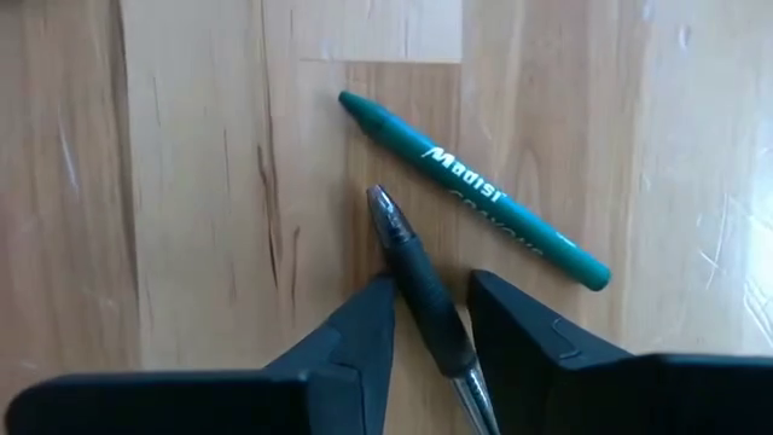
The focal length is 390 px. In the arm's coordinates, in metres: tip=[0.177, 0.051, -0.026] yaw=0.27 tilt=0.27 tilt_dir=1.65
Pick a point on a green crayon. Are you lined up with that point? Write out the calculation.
Green crayon: at (471, 190)
Where the gripper would land: (429, 286)
Error right in the picture ≈ 0.007 m
Error up in the picture ≈ 0.027 m
Picture right, in the arm's axes = (cos(yaw), sin(yaw)) = (cos(0.27), sin(0.27)) = (0.964, 0.267)
Picture up, in the arm's axes = (-sin(yaw), cos(yaw)) = (-0.267, 0.964)
Move = error right × picture right + error up × picture up = 0.007 × (0.964, 0.267) + 0.027 × (-0.267, 0.964) = (0.000, 0.028) m
New position = tip + move = (0.177, 0.051) + (0.000, 0.028) = (0.177, 0.079) m
Distance to move = √(0.000² + 0.028²) = 0.028 m
Lined up (within 0.02 m)? 0.028 ≥ 0.02, so no
